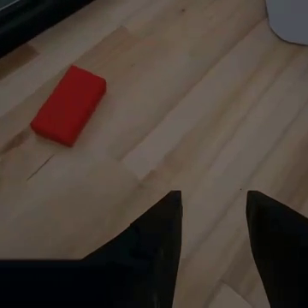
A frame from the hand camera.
**Question:** how wide would u say the red bar block near (69, 104) is
(Unit: cm)
**Answer:** 3.3 centimetres.

**Question:** Work out how far the red bar block near (69, 104) is from the camera's viewpoint. (Unit: cm)
**Answer:** 21.1 centimetres.

**Question:** Okay, and how long is the red bar block near (69, 104)? (Unit: cm)
**Answer:** 6.3 centimetres.

